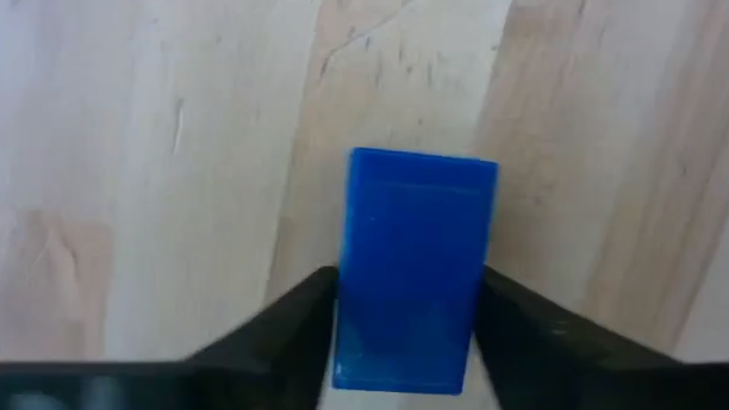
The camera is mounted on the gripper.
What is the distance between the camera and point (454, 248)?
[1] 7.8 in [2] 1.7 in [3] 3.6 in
[3]
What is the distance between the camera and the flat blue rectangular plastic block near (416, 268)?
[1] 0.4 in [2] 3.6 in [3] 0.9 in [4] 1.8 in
[2]
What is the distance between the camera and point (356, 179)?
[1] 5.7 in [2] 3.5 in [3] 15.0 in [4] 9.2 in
[2]
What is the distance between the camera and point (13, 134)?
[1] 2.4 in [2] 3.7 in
[2]
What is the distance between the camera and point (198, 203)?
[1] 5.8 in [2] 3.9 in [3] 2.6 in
[2]
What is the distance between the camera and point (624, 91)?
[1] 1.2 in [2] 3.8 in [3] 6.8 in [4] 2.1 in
[2]
